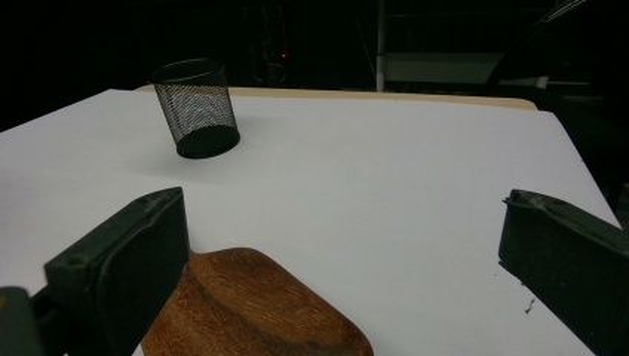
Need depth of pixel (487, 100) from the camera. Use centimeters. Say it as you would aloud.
fifty centimetres
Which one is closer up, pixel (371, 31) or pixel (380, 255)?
pixel (380, 255)
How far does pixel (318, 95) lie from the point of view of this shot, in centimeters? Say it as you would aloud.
sixty centimetres
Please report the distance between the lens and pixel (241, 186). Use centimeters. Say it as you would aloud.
thirty-three centimetres
